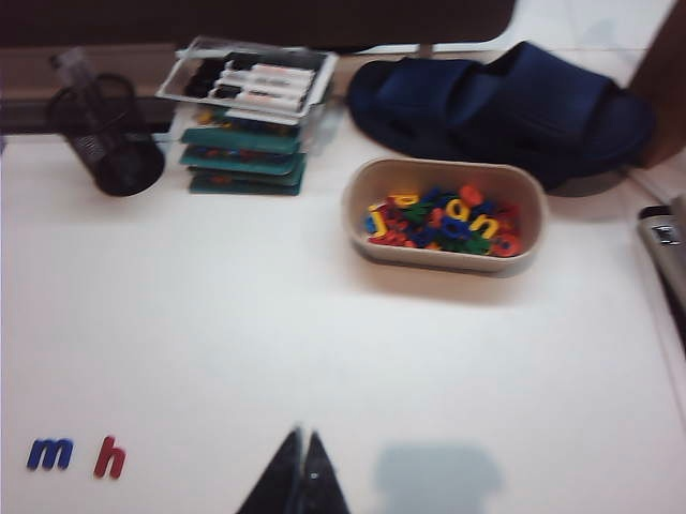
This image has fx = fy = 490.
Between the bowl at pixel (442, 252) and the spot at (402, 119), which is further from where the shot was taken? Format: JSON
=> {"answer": "spot at (402, 119)"}
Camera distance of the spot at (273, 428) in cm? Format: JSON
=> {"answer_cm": 41.4}
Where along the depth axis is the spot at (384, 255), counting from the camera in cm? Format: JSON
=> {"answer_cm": 47.0}
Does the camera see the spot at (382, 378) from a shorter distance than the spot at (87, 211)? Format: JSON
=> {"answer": true}
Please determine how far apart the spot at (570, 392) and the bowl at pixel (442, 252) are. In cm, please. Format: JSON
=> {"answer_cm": 16.0}
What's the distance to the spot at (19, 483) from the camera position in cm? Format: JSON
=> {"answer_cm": 40.3}
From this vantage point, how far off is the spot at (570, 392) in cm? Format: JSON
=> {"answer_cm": 41.5}
